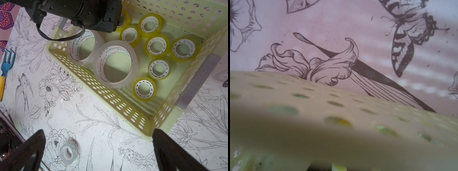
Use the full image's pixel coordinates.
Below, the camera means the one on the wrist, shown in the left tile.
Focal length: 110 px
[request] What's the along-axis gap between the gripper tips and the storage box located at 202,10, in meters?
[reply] Approximately 0.142 meters
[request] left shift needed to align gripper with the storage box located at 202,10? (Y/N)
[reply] N
